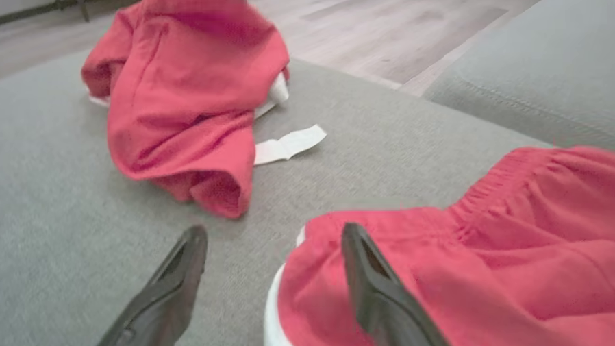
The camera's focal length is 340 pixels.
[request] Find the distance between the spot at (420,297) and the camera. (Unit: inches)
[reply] About 5.0in
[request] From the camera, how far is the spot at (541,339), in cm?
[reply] About 11.3cm
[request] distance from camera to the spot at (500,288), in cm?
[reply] About 12.1cm
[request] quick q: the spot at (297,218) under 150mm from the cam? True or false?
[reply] False
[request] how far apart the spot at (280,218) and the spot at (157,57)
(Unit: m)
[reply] About 0.159m
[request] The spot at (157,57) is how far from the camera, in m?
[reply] About 0.255m
